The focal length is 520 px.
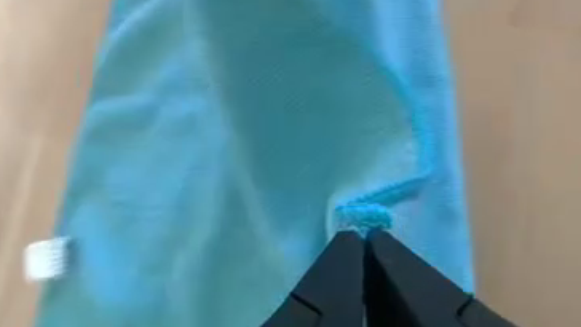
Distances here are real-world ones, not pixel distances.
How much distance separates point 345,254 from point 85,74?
0.919 feet

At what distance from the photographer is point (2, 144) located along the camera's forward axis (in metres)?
0.335

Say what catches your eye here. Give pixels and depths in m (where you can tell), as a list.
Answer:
- small white tag [43, 259]: 0.286 m
- towel [264, 123]

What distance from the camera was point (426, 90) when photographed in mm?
173

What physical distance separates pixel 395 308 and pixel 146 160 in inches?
9.24

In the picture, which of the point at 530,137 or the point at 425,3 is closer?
the point at 425,3

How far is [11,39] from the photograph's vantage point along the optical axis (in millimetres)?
365

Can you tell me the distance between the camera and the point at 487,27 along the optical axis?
24.1 cm

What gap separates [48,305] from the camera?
11.13 inches

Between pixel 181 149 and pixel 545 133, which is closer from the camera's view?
pixel 545 133

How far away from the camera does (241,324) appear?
23.8cm

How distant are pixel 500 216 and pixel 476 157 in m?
0.028

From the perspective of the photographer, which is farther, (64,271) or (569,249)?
(64,271)

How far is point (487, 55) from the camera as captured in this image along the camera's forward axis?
237mm

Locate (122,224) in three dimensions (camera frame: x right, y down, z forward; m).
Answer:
(-0.090, 0.033, 0.281)

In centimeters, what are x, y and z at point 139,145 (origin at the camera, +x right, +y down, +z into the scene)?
(-8.4, -1.0, 29.3)

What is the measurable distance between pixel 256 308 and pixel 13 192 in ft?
0.587

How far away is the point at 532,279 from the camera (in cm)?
19.9
